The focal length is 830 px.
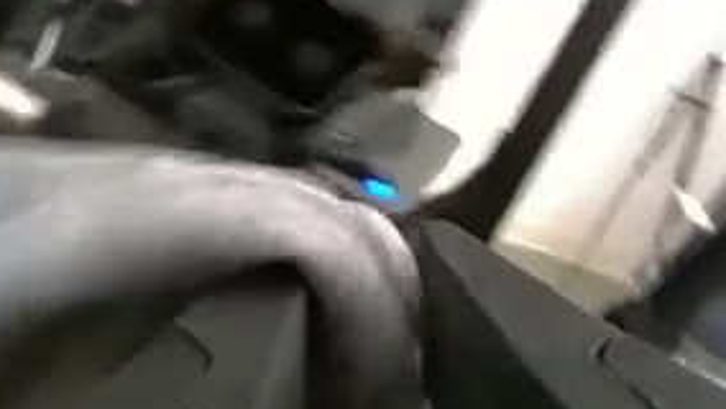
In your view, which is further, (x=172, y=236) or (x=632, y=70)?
(x=632, y=70)

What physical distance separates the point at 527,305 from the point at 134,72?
6.38 inches

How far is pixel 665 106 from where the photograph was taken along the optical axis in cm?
363.3

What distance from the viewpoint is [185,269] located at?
86 mm

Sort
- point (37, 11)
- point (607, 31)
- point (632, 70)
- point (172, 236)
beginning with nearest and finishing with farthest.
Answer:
1. point (172, 236)
2. point (37, 11)
3. point (607, 31)
4. point (632, 70)

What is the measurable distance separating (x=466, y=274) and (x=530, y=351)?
0.02m

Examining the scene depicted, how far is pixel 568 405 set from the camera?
64mm

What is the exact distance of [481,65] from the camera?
350.0 centimetres

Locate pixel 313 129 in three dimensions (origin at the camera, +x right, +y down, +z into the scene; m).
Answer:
(-0.015, -0.021, 0.232)

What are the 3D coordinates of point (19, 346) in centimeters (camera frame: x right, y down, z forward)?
(-3.9, 1.6, 9.1)

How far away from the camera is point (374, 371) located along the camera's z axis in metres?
0.09

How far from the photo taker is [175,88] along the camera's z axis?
0.702ft

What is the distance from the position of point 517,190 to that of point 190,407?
756mm

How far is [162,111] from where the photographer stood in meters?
0.21

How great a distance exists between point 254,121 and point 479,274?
14.7 centimetres

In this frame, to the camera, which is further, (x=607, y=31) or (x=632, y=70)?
(x=632, y=70)

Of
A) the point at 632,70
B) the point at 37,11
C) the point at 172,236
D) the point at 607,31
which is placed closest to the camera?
the point at 172,236

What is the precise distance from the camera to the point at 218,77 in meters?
0.22

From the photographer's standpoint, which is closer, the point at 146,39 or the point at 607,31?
the point at 146,39

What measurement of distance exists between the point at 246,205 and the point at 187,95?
0.445 feet

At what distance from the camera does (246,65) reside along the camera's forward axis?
0.22m

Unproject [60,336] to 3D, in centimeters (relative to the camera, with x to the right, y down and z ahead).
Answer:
(-3.4, 1.5, 9.2)

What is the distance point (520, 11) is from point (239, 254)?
11.413ft
